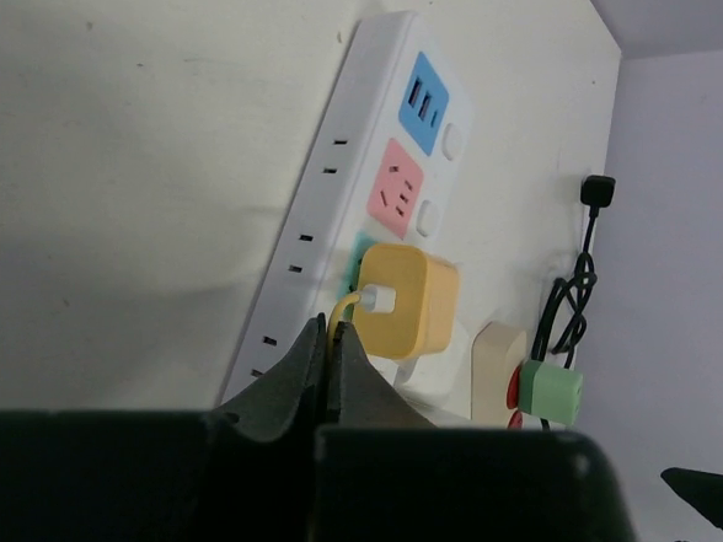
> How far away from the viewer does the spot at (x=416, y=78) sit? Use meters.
From the lens, the spot at (x=416, y=78) is about 0.207 meters away.
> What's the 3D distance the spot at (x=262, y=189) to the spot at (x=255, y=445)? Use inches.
As the crow flies, the spot at (x=262, y=189) to the spot at (x=255, y=445) is 6.1 inches.
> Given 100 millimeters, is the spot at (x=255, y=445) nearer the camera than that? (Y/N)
Y
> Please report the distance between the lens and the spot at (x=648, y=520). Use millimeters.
The spot at (x=648, y=520) has a depth from the camera of 784 millimeters.
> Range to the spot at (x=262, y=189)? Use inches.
The distance from the camera to the spot at (x=262, y=189) is 7.3 inches.
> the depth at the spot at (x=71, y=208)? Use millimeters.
The depth of the spot at (x=71, y=208) is 131 millimeters.
